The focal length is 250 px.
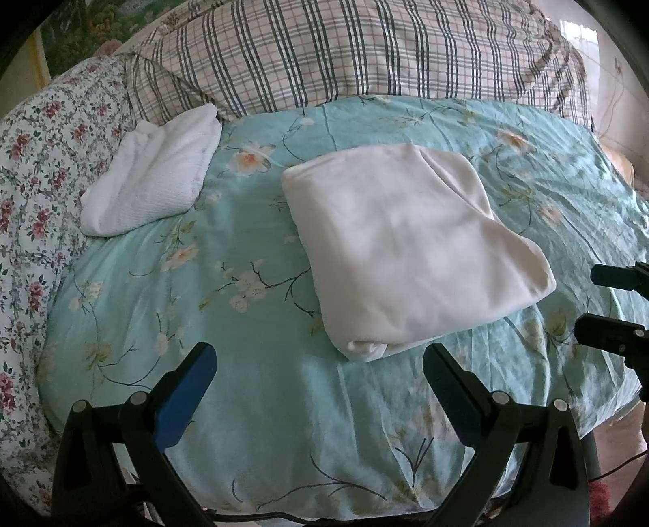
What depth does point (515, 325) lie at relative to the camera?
0.17 metres

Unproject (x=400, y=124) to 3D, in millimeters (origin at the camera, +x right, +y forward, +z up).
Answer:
(163, 420, 296)

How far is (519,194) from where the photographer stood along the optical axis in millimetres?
274

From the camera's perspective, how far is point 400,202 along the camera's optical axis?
0.24 meters

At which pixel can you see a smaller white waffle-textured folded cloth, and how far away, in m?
(156,176), 0.360 m

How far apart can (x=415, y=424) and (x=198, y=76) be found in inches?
28.78

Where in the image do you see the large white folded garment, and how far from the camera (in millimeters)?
[410,247], 202 millimeters

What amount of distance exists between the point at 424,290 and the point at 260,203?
26.9 centimetres

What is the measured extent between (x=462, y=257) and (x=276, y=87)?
0.54 metres

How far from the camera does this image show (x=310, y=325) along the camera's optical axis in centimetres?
23.5

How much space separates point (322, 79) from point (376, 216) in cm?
44.1

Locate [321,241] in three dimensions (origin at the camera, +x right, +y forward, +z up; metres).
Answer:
(0.001, 0.231, 0.028)

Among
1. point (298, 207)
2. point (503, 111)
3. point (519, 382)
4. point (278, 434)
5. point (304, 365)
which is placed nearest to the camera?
point (519, 382)

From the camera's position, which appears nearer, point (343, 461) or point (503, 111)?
point (343, 461)

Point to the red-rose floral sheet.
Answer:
(36, 170)

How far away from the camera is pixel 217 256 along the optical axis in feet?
1.01

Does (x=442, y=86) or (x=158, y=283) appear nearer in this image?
(x=158, y=283)

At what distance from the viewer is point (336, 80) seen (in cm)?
44.2

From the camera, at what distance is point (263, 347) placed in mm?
229

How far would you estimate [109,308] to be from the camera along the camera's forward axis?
27.0 centimetres

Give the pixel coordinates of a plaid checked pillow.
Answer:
(365, 53)

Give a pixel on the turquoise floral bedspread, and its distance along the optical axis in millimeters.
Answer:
(252,389), 204 millimeters
